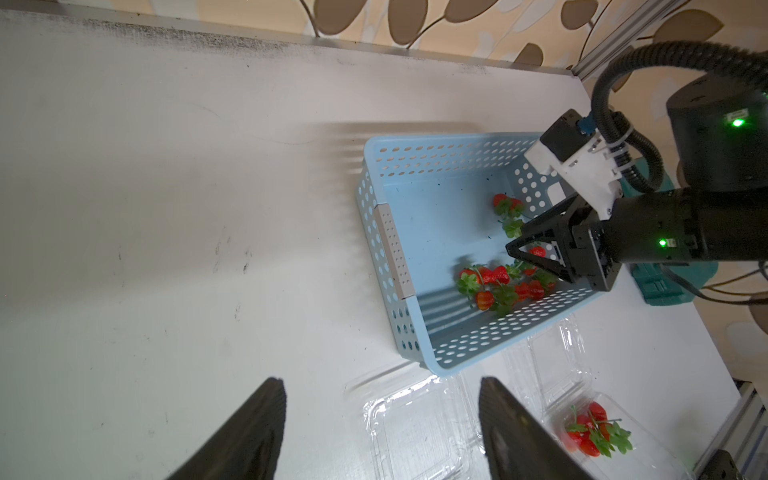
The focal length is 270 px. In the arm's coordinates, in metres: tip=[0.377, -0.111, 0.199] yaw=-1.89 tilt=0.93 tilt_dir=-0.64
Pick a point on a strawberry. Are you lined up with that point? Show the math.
Strawberry: at (484, 297)
Going straight down, the gripper lands at: (308, 369)
Error right in the image: about 0.202 m
Error up in the image: about 0.073 m
Image right, in the arm's axes = (cos(yaw), sin(yaw)) = (cos(-1.89), sin(-1.89)) = (-0.314, -0.949)
Image up, in the arm's axes = (-sin(yaw), cos(yaw)) = (0.949, -0.314)
Move = error right * image right + error up * image up = 0.202 * (-0.314, -0.949) + 0.073 * (0.949, -0.314) = (0.006, -0.215) m
Goal = tip + move = (0.377, -0.111) + (0.006, -0.215) = (0.383, -0.326) m
Distance to move = sqrt(0.006^2 + (-0.215)^2) = 0.215 m
Lined up (within 0.02 m)? 0.215 >= 0.02, so no
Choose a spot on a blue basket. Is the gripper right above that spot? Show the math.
Blue basket: at (430, 181)
Going straight down, the gripper lands at: (308, 369)
Error right in the image: about 0.143 m
Error up in the image: about 0.223 m
Image right, in the arm's axes = (cos(yaw), sin(yaw)) = (cos(-1.89), sin(-1.89)) = (-0.314, -0.949)
Image up, in the arm's axes = (-sin(yaw), cos(yaw)) = (0.949, -0.314)
Move = error right * image right + error up * image up = 0.143 * (-0.314, -0.949) + 0.223 * (0.949, -0.314) = (0.167, -0.206) m
Goal = tip + move = (0.377, -0.111) + (0.167, -0.206) = (0.544, -0.317) m
Distance to move = sqrt(0.167^2 + (-0.206)^2) = 0.265 m
Lined up (within 0.02 m)? 0.265 >= 0.02, so no
